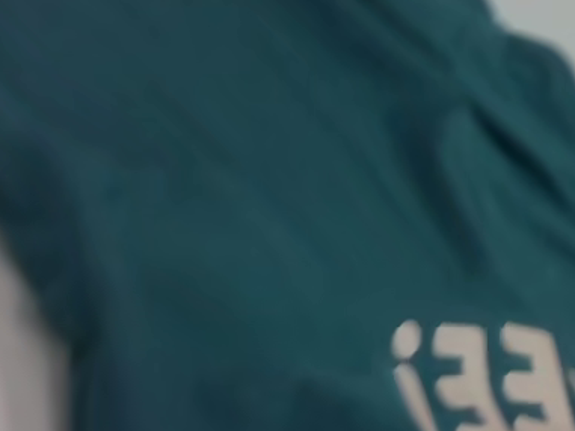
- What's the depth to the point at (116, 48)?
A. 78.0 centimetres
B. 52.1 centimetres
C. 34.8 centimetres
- C. 34.8 centimetres
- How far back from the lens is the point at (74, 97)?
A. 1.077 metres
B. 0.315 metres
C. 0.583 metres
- B. 0.315 metres
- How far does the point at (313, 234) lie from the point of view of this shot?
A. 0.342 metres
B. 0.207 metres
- A. 0.342 metres
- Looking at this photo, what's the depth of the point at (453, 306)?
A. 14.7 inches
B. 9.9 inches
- A. 14.7 inches
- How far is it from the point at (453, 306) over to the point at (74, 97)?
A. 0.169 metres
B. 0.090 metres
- A. 0.169 metres
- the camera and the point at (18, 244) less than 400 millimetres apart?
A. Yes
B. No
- A. Yes
